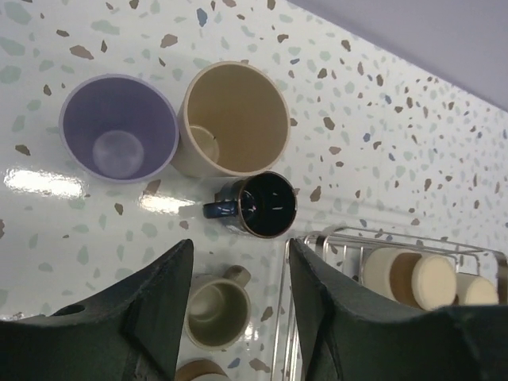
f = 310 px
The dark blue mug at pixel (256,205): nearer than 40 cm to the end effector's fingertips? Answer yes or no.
yes

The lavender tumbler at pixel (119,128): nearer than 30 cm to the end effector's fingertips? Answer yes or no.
yes

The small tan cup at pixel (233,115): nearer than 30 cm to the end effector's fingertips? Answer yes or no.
yes

